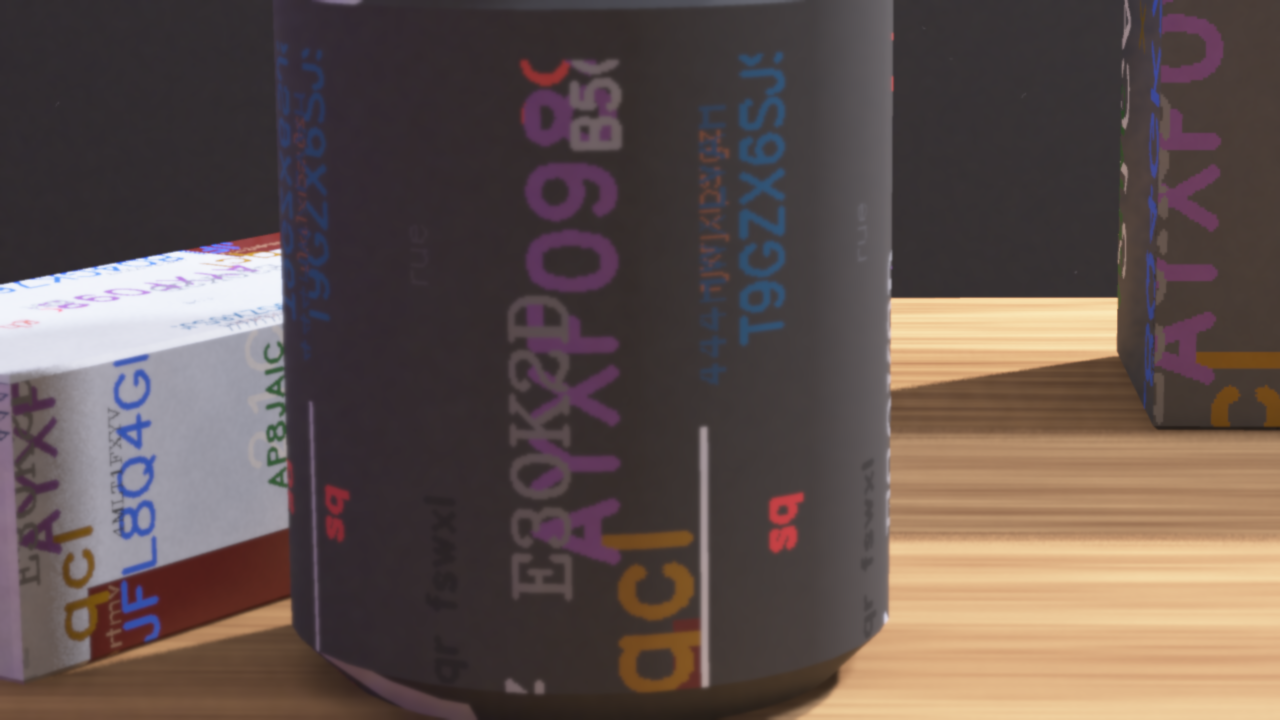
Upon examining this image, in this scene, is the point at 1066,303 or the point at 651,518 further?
the point at 1066,303

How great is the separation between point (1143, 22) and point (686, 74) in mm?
205

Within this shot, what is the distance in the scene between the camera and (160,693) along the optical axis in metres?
0.37

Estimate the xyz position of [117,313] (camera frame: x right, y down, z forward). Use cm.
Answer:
(-6.7, -0.6, 40.7)

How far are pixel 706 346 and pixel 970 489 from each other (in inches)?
5.28

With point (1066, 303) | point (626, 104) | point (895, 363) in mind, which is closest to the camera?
point (626, 104)

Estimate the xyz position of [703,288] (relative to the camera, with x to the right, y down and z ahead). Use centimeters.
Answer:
(0.7, -0.8, 34.2)

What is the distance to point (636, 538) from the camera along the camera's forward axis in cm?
34.5

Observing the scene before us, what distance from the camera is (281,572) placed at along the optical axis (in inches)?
16.09

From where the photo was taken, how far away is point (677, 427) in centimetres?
34.4

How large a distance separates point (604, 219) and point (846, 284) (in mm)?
32

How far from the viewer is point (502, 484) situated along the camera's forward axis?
34.4 centimetres

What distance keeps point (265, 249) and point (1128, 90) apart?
16.9cm

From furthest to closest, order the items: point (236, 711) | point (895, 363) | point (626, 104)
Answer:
point (895, 363) > point (236, 711) > point (626, 104)

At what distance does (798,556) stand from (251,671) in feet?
0.23

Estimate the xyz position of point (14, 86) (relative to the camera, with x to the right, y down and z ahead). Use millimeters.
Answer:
(-181, -79, 919)

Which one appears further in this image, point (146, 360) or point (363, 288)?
point (146, 360)

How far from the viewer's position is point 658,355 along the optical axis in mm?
341

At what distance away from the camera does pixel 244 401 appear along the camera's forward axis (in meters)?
0.40

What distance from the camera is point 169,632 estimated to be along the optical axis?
1.287 ft

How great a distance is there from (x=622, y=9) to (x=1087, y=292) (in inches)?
24.19

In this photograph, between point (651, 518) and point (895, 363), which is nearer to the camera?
point (651, 518)

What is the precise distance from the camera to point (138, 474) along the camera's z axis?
385 millimetres
